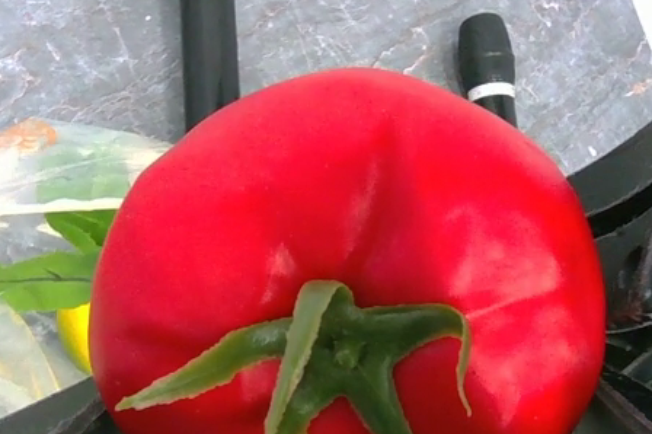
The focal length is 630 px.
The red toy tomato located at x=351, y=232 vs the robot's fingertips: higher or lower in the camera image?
higher
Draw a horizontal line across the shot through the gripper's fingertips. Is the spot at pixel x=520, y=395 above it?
no
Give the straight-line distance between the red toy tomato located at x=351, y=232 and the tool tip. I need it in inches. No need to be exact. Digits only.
3
